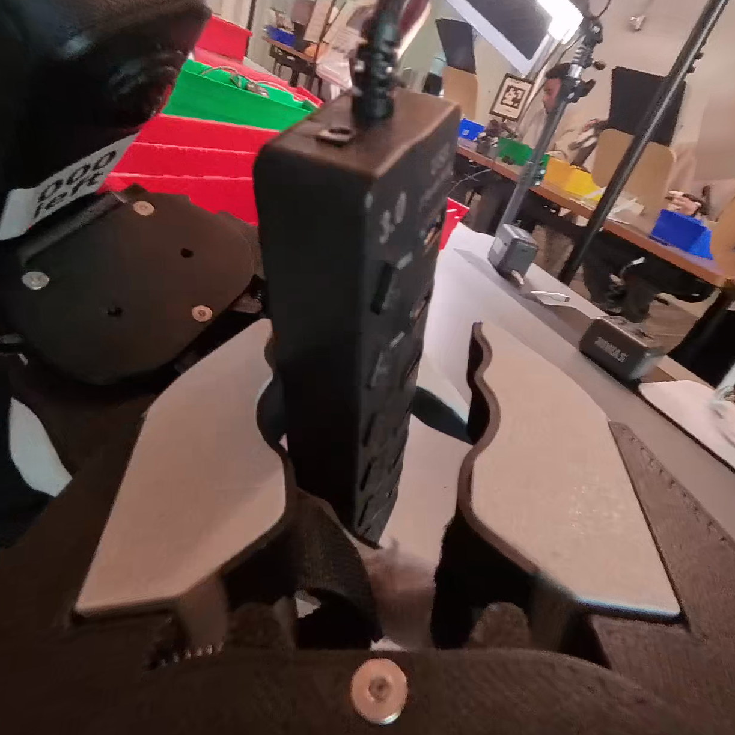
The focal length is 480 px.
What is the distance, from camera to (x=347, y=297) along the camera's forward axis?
87 mm

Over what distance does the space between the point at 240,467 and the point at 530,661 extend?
0.168 feet

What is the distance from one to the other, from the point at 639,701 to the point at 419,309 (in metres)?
0.087

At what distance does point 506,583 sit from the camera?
0.226 feet

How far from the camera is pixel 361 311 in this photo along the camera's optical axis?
8.9 centimetres

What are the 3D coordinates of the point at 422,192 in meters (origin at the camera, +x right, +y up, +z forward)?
(0.011, 0.034, 0.091)

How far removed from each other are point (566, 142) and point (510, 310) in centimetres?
279.8

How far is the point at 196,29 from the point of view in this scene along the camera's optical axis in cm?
9.6

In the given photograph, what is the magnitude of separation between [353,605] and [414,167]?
0.107 metres

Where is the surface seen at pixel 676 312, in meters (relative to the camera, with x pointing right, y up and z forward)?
(2.492, 0.449, 3.842)

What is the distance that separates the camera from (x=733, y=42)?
3921mm

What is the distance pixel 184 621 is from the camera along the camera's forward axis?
63mm

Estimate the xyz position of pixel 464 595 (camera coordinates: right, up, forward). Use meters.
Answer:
(0.048, -0.113, 0.243)

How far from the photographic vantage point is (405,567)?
0.246 m

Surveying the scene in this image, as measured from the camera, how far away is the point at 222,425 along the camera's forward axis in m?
0.090

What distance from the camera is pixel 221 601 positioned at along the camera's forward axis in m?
0.066
